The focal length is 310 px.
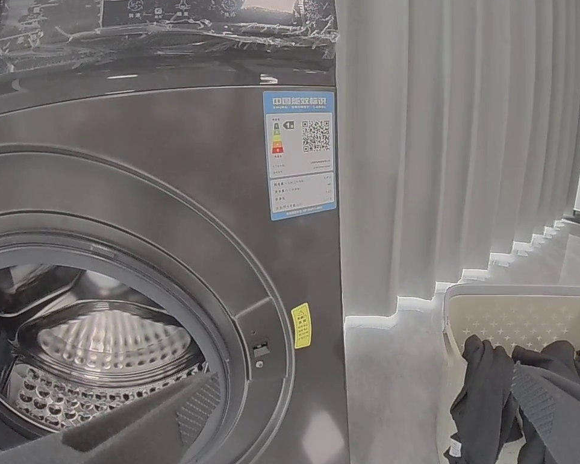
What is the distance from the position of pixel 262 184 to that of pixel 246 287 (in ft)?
0.321

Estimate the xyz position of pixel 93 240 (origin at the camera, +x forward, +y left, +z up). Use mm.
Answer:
(238, 158, -8)

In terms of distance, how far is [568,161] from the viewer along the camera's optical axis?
145.0cm

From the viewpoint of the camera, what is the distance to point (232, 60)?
0.223 meters

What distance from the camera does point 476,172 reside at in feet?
3.545

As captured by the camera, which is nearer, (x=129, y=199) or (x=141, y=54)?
(x=141, y=54)

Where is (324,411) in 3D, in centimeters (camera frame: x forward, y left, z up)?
(38.5, -3.8, -24.0)

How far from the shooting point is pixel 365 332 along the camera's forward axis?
39.80 inches

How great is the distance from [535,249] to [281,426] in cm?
168.6

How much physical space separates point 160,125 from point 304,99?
4.62 inches

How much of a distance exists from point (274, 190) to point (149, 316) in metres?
0.433

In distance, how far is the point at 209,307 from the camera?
0.293 meters

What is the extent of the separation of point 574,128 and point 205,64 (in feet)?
7.345

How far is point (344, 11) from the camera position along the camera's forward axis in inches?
27.20

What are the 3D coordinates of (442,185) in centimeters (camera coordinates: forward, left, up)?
(92.7, -49.1, 15.0)

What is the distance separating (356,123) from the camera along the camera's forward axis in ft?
2.743

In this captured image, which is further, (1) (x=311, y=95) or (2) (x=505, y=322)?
(2) (x=505, y=322)

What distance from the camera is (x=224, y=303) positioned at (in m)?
0.297

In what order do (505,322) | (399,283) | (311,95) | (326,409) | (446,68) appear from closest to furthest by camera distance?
(311,95)
(326,409)
(505,322)
(446,68)
(399,283)

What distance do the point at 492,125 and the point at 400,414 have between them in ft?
3.540

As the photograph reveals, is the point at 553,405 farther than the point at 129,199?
No

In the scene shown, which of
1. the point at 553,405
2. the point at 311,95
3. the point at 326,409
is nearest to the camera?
the point at 553,405

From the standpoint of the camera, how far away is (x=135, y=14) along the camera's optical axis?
0.606 feet
